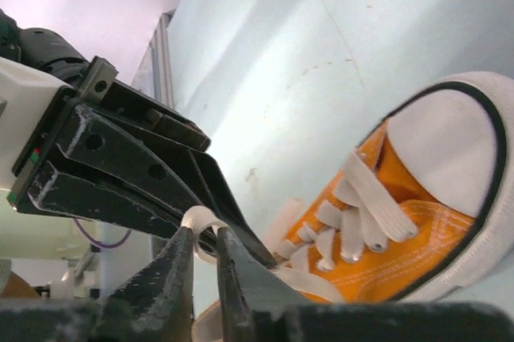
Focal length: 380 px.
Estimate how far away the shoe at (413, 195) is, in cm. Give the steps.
Actual span ~ 8.3 cm
Edge pixels: (365, 139), (483, 274)
Span in pixels = sqrt((483 - 365)**2 + (274 - 139)**2) = 179 px
Distance = focal length * actual span / span in pixels = 380 * 8.3 / 179 = 17.6 cm
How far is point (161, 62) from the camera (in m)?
0.675
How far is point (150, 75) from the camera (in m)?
0.742
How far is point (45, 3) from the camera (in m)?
0.667
